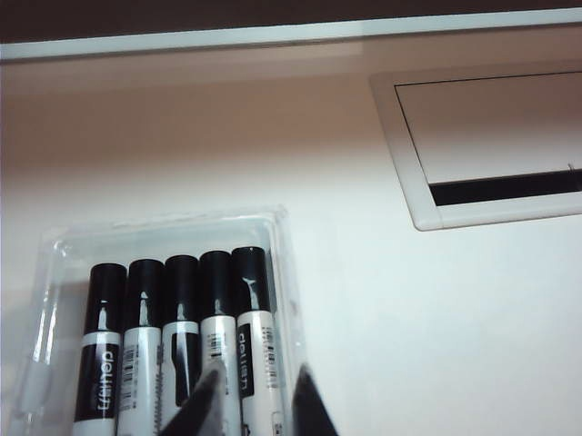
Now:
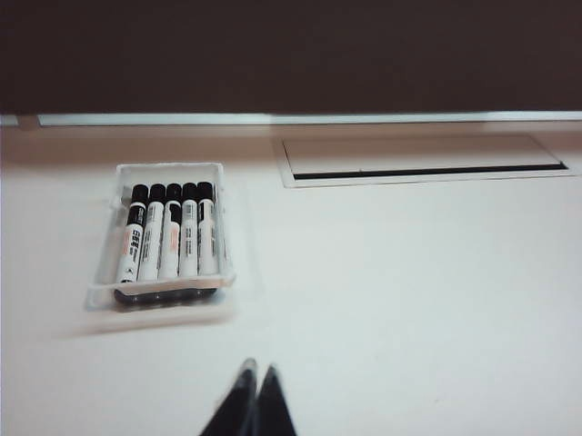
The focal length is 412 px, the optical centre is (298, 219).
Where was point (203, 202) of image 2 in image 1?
[248, 321]
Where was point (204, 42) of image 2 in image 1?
out of view
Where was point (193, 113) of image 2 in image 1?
[211, 27]
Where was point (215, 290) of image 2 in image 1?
out of view
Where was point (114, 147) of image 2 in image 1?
[60, 120]
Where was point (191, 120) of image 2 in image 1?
[209, 40]
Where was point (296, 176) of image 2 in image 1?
[435, 193]
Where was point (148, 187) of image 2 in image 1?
[124, 270]
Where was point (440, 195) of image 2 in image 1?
out of view
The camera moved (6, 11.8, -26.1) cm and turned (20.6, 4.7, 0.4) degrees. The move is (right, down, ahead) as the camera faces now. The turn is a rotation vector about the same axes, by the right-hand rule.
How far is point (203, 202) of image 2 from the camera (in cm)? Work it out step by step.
Match in image 1: (248, 321)
Lens distortion: small
With the camera's turn undone = (248, 321) rotated by (-20.6, -4.7, -0.4) degrees = (202, 506)
Parallax in y = 506 - 202 = 304 px
Pixels from centre = 506 - 219 = 287 px
Depth = (focal length × move down - pixels from centre × move ahead) / parallax = (412 × 11.8 - 287 × (-26.1)) / 304 = (4861.6 - (-7490.7)) / 304 = 12352.3 / 304 = 40.6 cm
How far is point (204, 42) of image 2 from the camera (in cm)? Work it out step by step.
Match in image 1: out of view, so can't triangulate
Estimated depth ≈ 48.0 cm
